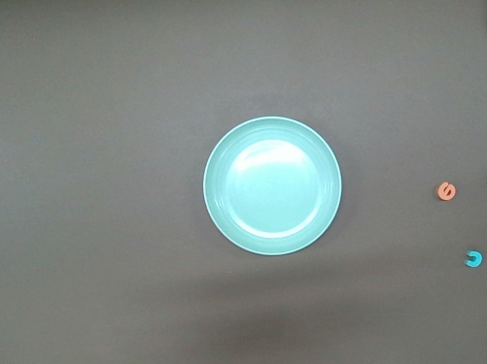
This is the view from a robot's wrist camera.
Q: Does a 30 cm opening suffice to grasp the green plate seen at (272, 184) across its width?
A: Yes.
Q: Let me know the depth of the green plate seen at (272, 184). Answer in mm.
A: Around 556 mm.
